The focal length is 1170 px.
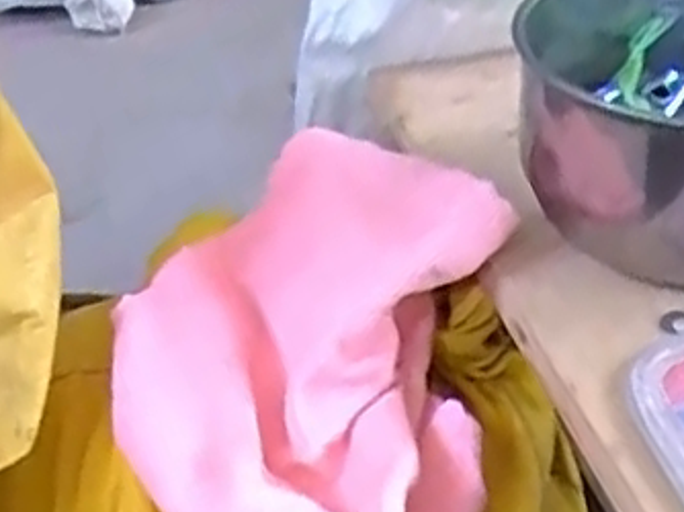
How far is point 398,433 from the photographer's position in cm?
52.4

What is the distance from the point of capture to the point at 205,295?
1.863 ft

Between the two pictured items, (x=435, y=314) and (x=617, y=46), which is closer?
(x=435, y=314)

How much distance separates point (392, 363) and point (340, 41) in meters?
0.259

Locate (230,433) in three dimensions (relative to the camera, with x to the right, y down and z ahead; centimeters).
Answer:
(-4.7, 7.5, 49.4)

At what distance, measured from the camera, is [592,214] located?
0.523 meters

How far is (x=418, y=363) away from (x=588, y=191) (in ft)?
0.359

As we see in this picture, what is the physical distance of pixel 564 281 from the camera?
0.520 m

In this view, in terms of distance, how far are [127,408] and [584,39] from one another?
294 mm

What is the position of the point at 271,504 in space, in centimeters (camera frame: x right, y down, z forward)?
(-2.8, 9.8, 46.0)

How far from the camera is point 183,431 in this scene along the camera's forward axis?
1.611 ft

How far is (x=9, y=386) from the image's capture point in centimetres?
49.5

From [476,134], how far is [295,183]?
0.121 m

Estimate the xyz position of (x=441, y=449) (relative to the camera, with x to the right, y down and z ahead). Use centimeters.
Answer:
(4.1, 8.1, 49.0)

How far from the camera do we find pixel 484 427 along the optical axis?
20.50 inches

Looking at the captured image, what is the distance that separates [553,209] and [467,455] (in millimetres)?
121

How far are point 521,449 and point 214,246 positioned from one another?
19.2cm

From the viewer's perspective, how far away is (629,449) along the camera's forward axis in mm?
426

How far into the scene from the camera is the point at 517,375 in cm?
58.5
